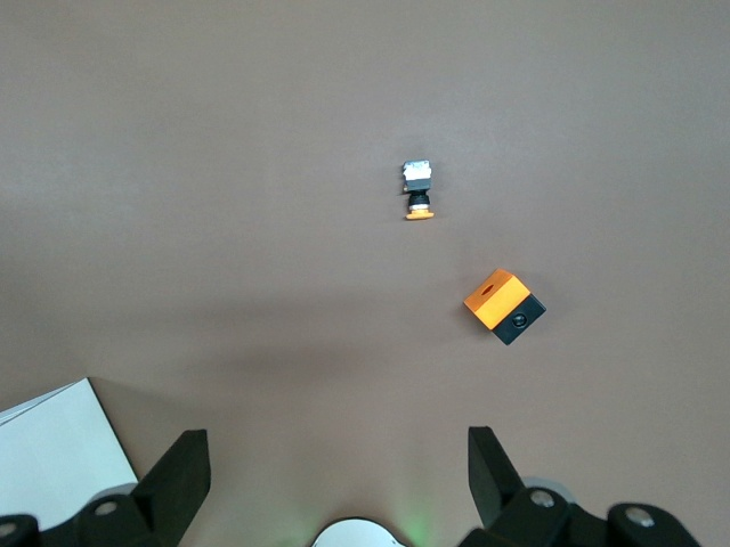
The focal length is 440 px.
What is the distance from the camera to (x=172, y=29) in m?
0.599

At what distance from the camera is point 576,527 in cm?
9.9

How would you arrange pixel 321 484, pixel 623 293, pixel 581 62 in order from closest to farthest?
pixel 581 62 < pixel 623 293 < pixel 321 484

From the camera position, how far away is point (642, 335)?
0.647 metres

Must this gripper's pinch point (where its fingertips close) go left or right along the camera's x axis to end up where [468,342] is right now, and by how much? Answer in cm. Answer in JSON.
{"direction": "right", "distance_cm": 16.0}

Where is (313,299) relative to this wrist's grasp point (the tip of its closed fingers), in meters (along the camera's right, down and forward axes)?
(-0.070, -0.025, 0.487)

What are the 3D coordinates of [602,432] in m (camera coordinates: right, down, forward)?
(0.360, 0.241, 0.671)

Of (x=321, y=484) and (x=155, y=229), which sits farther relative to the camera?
(x=321, y=484)

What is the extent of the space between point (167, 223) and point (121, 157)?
4.42 inches

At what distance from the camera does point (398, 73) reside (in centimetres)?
60.0

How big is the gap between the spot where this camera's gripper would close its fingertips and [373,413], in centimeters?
53.5

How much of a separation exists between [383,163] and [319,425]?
15.99 inches

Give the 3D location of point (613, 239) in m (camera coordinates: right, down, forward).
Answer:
(0.351, -0.051, 0.628)

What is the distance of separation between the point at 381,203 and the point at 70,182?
45.2 cm

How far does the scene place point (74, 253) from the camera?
648 mm

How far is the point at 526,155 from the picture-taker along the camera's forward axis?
0.613 m

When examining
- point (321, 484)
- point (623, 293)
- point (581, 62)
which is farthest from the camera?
point (321, 484)

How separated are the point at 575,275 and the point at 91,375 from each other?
0.744 metres

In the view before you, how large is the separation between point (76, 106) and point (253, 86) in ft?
0.835

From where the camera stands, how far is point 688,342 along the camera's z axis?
64.7 cm

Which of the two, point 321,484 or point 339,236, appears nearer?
point 339,236

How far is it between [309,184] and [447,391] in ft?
1.212

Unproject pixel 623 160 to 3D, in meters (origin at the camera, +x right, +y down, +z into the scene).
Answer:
(0.357, -0.161, 0.611)

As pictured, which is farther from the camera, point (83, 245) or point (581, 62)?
point (83, 245)

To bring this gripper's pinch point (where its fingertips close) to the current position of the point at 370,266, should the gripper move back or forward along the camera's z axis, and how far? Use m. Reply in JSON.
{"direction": "forward", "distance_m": 0.478}

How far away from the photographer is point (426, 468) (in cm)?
68.8

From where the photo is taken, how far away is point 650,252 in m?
0.629
